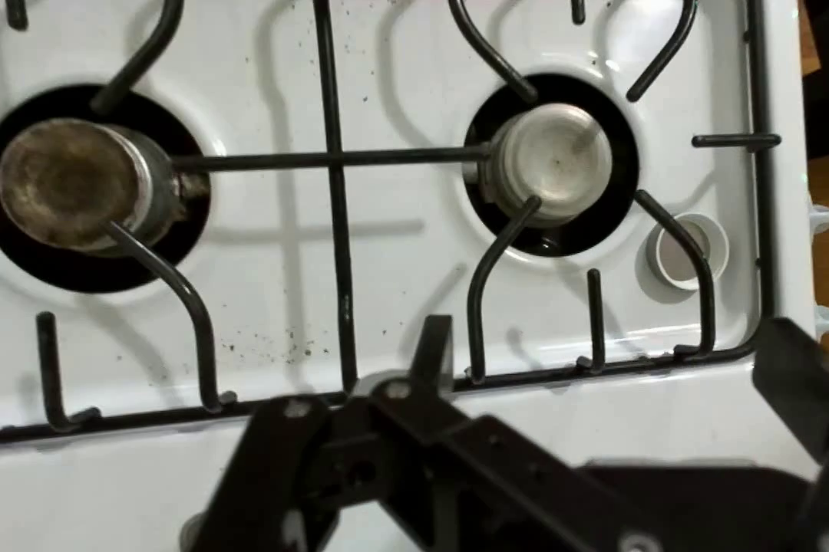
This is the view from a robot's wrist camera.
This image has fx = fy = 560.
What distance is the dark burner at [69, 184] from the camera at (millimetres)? About 262 mm
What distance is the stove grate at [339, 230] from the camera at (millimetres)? About 299 mm
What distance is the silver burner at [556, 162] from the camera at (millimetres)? About 300 mm
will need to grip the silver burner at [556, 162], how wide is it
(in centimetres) About 6.5 cm
